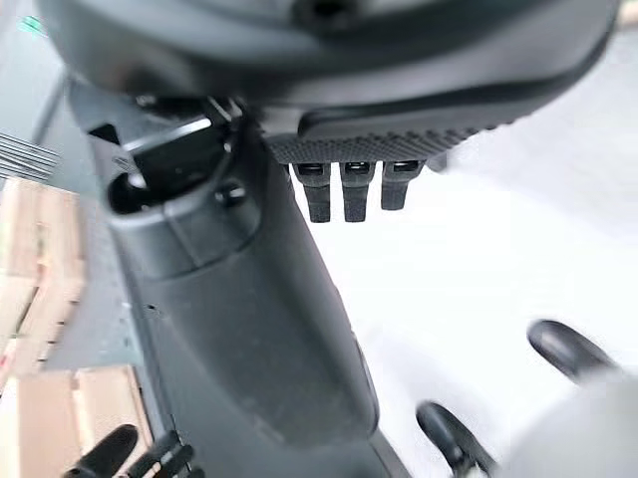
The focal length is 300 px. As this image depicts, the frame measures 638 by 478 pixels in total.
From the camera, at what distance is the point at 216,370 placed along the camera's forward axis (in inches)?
2.90

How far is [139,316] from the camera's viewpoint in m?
0.555

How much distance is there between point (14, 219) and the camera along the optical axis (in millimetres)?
732

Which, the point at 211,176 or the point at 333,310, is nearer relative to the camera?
the point at 211,176

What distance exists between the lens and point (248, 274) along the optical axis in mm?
64

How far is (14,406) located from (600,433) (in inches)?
22.32

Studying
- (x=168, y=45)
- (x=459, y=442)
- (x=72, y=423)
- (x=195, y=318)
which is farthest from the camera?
(x=459, y=442)

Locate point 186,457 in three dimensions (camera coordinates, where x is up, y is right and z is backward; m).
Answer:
(-0.191, -0.118, -0.274)

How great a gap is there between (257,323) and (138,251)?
29 mm

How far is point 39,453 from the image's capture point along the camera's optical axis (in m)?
0.333

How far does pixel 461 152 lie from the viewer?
0.632 m

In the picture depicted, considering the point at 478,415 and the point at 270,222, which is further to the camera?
the point at 478,415

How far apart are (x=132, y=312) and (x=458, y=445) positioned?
0.630 metres

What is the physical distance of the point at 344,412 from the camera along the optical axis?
0.098 meters

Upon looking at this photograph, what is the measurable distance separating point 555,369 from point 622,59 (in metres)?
0.531

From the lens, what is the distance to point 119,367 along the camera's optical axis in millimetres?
477

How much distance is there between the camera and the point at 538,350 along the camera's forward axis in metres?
0.500

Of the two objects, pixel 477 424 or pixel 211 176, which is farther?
pixel 477 424

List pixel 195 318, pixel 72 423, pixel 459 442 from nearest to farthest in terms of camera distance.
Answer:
pixel 195 318 → pixel 72 423 → pixel 459 442

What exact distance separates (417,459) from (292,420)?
25.09 inches

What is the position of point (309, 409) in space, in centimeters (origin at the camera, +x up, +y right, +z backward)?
(-4.8, -0.2, -9.0)

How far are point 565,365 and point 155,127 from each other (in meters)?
0.628

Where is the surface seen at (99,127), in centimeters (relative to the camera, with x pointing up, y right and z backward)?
(2.2, -4.0, -5.5)
